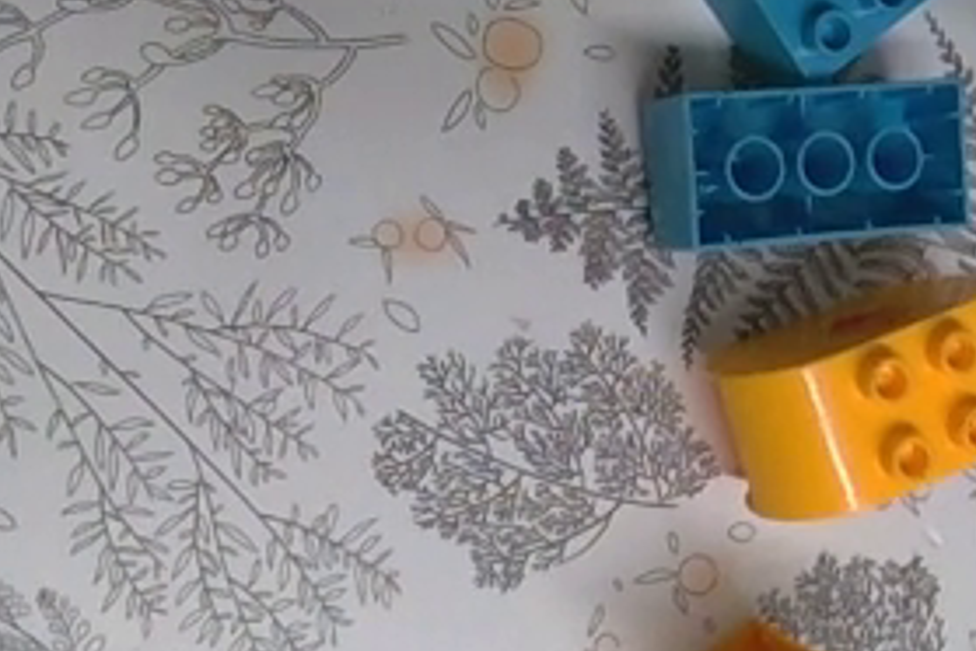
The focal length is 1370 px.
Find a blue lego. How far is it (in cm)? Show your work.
Position in the image: (757, 166)
Opposite edges: (647, 176), (965, 155)
Size in the image = sqrt((965 - 647)^2 + (176 - 155)^2) = 319 px
Physical size ≈ 6.7 cm
Depth = focal length * physical size / size in the image = 1370 * 6.7 / 319 = 28.8 cm
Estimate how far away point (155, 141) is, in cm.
27.0
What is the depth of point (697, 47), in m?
0.295
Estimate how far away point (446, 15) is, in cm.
28.2
